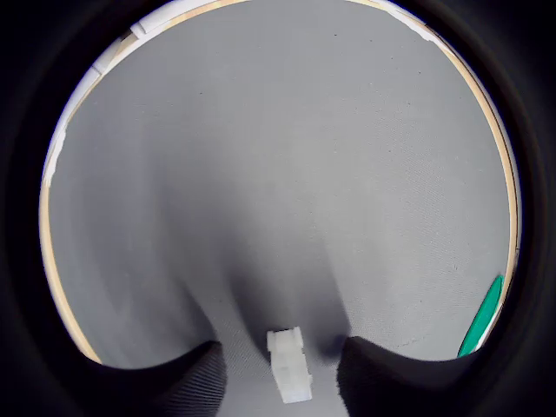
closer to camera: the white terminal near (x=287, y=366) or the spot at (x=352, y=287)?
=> white terminal near (x=287, y=366)
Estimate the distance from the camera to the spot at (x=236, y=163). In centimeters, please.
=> 7.9
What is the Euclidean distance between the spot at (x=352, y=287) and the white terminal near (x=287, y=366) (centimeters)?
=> 3.7
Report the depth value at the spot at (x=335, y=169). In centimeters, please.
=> 8.0
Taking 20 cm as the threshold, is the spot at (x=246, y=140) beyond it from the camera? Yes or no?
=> no
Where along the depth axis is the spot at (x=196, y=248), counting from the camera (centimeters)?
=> 7.8
